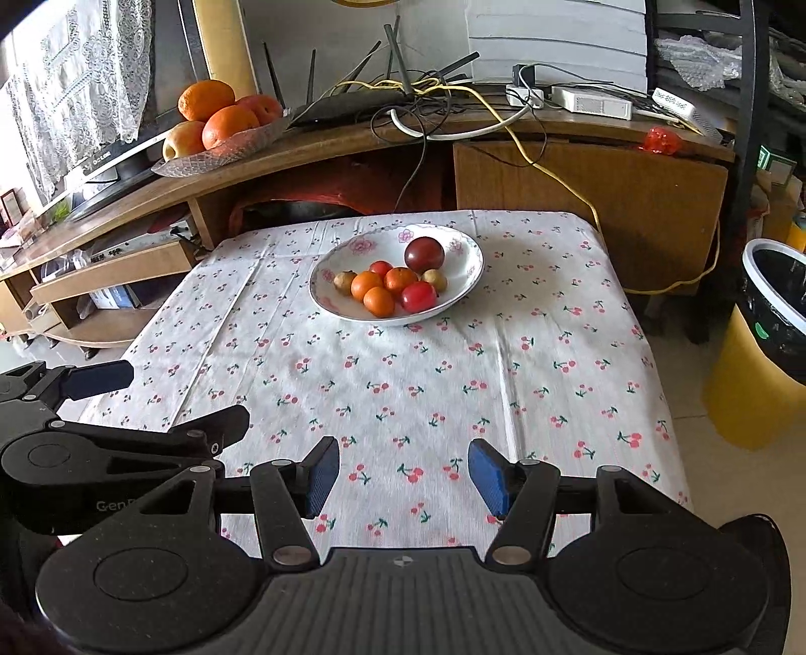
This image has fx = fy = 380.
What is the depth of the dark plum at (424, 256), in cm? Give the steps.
True size ≈ 4.2 cm
Edges: (410, 242), (438, 269)
Size in pixels = √((438 - 410)² + (269 - 242)²) = 39 px
Distance from the camera = focal length · true size / size in pixels = 380 · 4.2 / 39 = 40.9 cm
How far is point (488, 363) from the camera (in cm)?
31.0
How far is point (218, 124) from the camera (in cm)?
38.8
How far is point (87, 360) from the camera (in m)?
0.89
